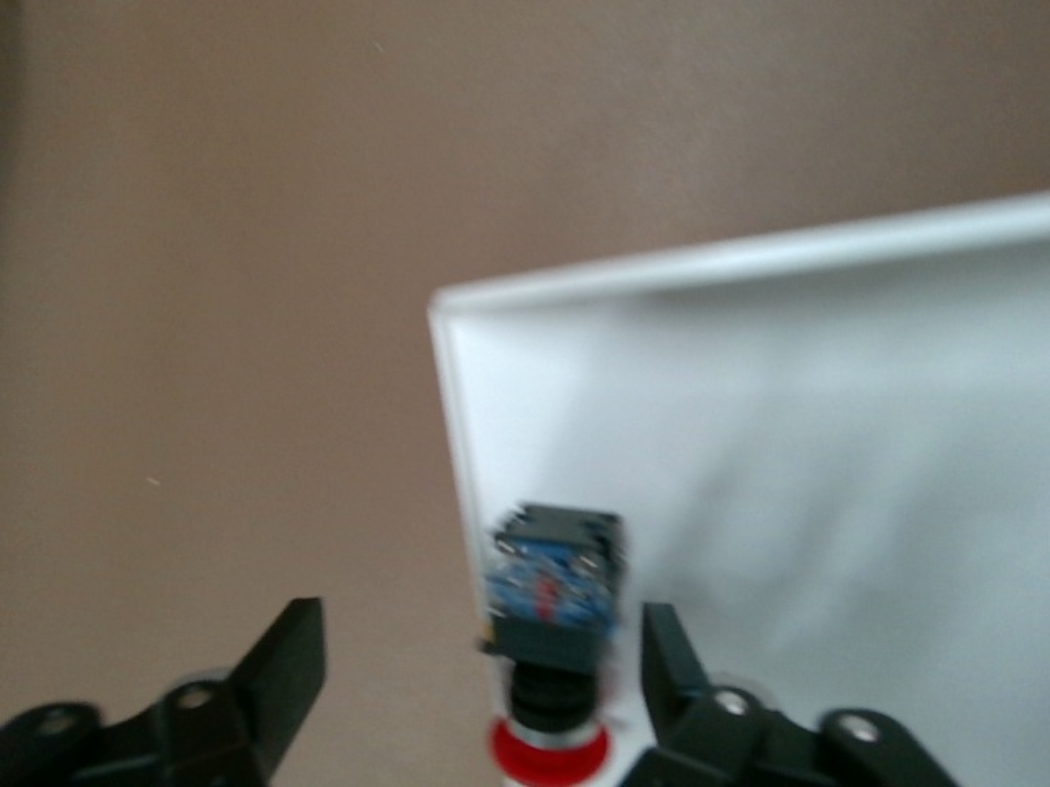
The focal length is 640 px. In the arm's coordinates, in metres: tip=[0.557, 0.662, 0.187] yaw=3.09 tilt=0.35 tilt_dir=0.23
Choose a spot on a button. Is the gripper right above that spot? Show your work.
Button: pixel (555, 600)
Spot straight below the gripper: (517, 584)
Offset right in the image ~ 0.011 m
Offset up in the image ~ -0.003 m
Image right, in the arm's axes = (cos(yaw), sin(yaw)) = (cos(3.09), sin(3.09)) = (-0.999, 0.052)
Image up, in the arm's axes = (-sin(yaw), cos(yaw)) = (-0.052, -0.999)
Move = offset right * image right + offset up * image up = 0.011 * (-0.999, 0.052) + (-0.003) * (-0.052, -0.999) = (-0.011, 0.004) m
Goal = tip + move = (0.557, 0.662) + (-0.011, 0.004) = (0.546, 0.666) m
Distance to move = sqrt((-0.011)**2 + 0.004**2) = 0.012 m
Lined up (within 0.02 m)? 0.012 < 0.02, so yes
